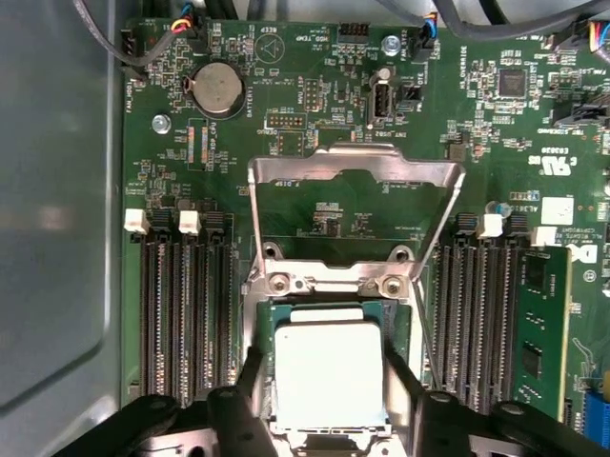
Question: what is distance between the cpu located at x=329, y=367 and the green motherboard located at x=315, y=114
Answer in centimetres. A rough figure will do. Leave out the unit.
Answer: 11

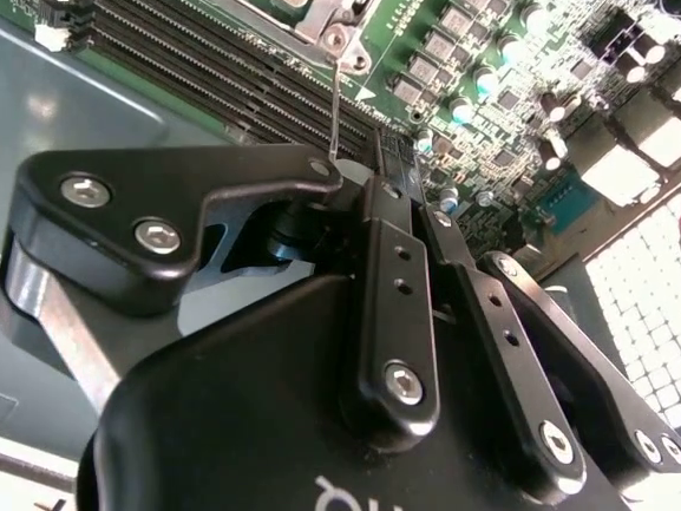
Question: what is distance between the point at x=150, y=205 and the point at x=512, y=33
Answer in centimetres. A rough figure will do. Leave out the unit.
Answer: 15

